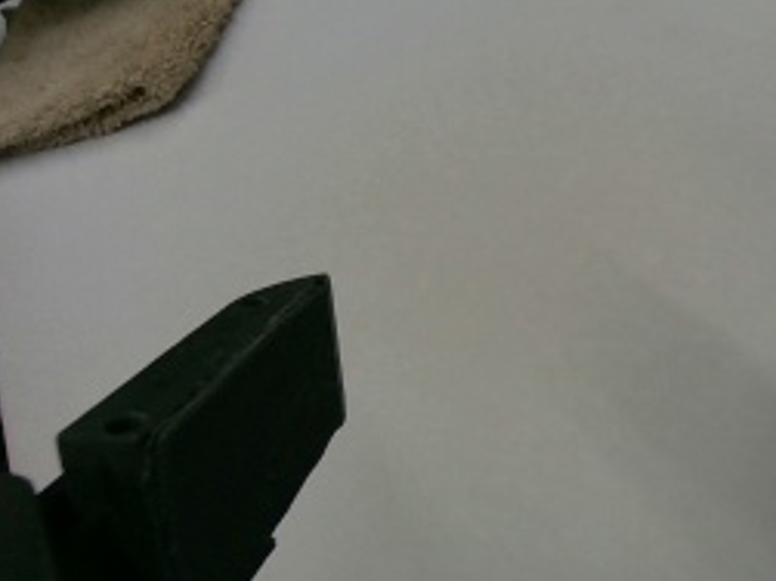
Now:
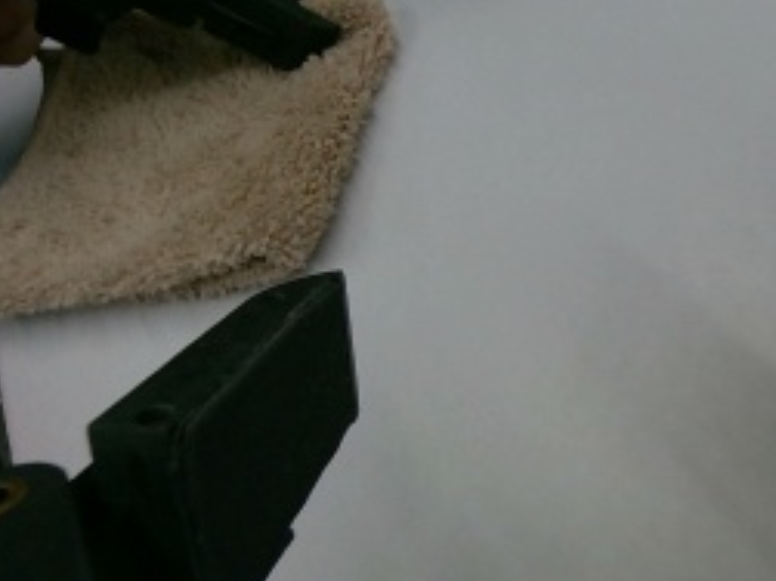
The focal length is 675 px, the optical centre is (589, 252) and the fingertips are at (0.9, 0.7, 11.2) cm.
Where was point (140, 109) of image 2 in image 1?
[68, 28]
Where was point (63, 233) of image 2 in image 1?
[9, 98]
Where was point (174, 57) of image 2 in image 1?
out of view
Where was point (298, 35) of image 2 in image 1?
out of view
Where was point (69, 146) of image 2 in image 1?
[16, 56]
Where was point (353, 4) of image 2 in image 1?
out of view
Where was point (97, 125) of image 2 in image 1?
[37, 41]
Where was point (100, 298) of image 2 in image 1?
[34, 131]
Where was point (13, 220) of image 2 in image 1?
out of view
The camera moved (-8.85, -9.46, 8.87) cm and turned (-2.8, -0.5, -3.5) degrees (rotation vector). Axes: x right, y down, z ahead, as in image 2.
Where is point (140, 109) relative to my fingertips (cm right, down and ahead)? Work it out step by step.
Match in image 1: (68, 28)
Lens distortion: small
Corrected for the turn = (68, 28) rotated by (2.8, 0.5, 3.5) degrees = (83, -39)
Parallax in y = -39 - 109 = -148 px
Pixels from centre = -39 - 252 = -291 px
Depth = (focal length · move down - pixels from centre · move ahead) / parallax = (675 · (-9.46) - (-291) · 8.87) / (-148) = (-6385.5 - (-2581.17)) / (-148) = -3804.33 / (-148) = 25.7 cm
Right of the camera ≈ -17.3 cm
Down from the camera ≈ -5.5 cm
Offset = (right, down, depth) - fingertips = (-17.3, -5.5, 25.7) - (0.9, 0.7, 11.2) = (-18.2, -6.2, 14.5) cm
If I closed now, would that point be between the fingertips? no
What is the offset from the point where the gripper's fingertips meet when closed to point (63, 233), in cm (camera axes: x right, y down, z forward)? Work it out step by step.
Match in image 1: (9, 98)
Lens distortion: small
Corrected for the turn = (9, 98) rotated by (2.8, 0.5, 3.5) degrees = (23, 29)
Parallax in y = 29 - 233 = -204 px
Pixels from centre = 29 - 252 = -223 px
Depth = (focal length · move down - pixels from centre · move ahead) / parallax = (675 · (-9.46) - (-223) · 8.87) / (-204) = (-6385.5 - (-1978.01)) / (-204) = -4407.49 / (-204) = 21.6 cm
Right of the camera ≈ -17.0 cm
Down from the camera ≈ -0.6 cm
Offset = (right, down, depth) - fingertips = (-17.0, -0.6, 21.6) - (0.9, 0.7, 11.2) = (-17.9, -1.3, 10.4) cm
If I closed now, would that point be between the fingertips? no
